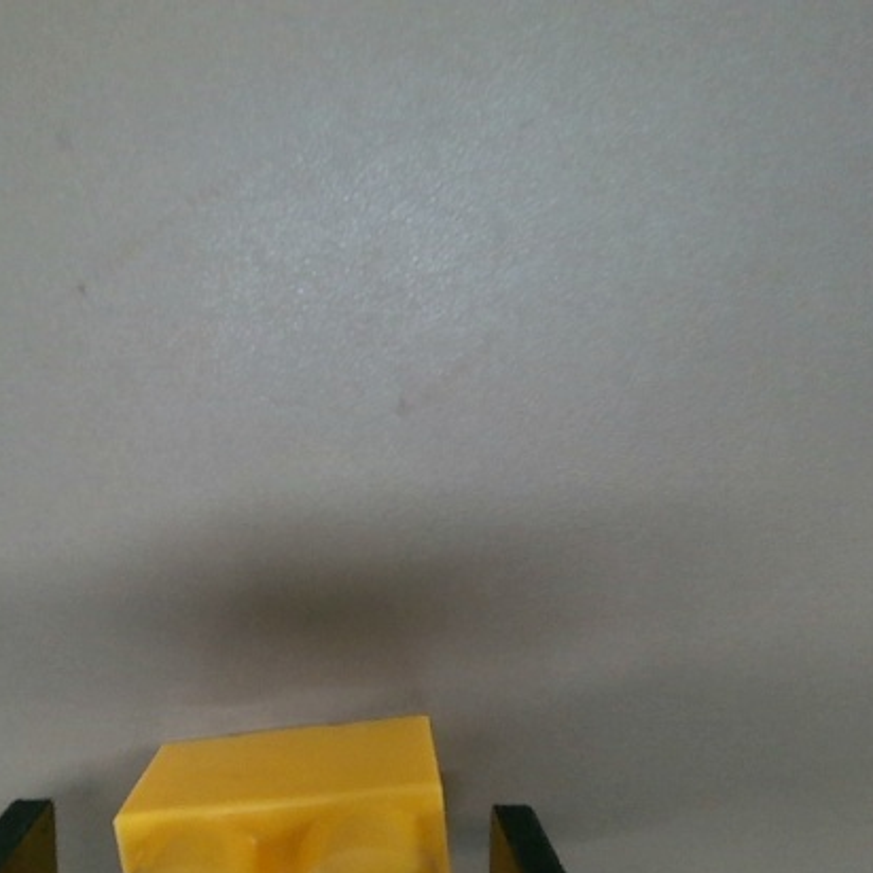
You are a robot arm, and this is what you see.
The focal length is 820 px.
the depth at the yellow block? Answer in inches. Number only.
5.9
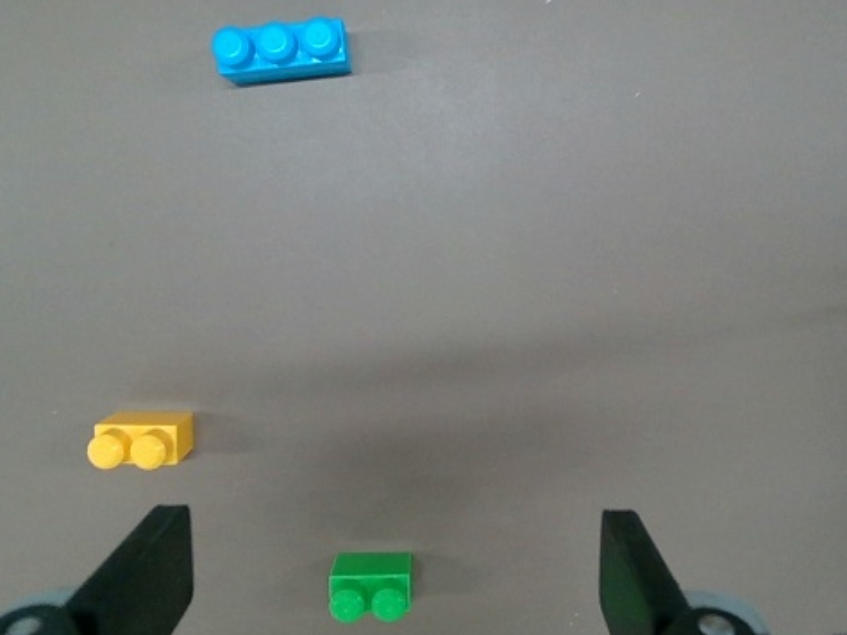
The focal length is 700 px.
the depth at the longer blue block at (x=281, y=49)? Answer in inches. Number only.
19.3
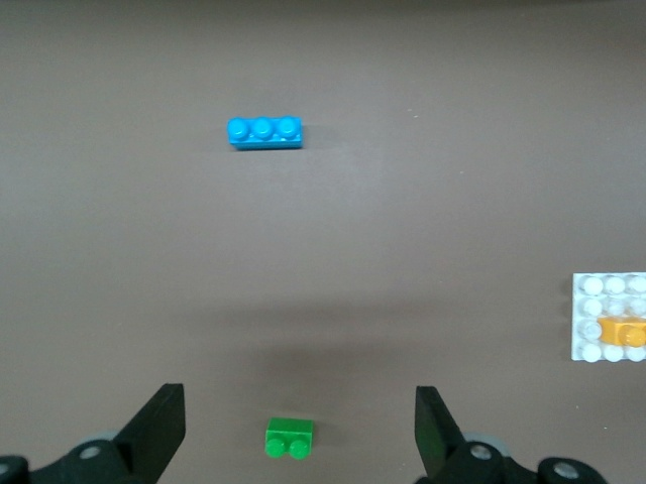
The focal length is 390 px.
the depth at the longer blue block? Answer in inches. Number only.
19.8
